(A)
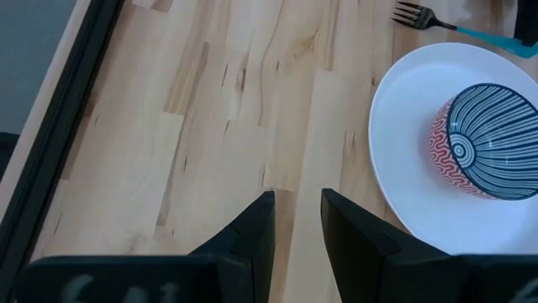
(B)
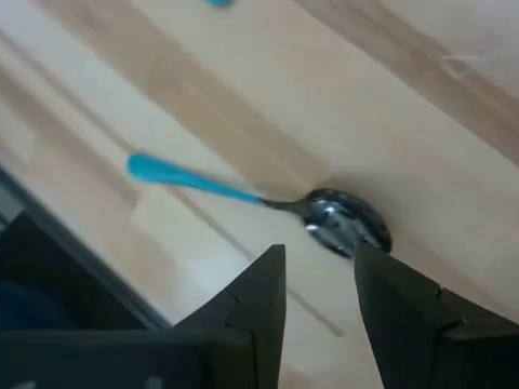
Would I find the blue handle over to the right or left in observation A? right
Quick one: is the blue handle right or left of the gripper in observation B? left
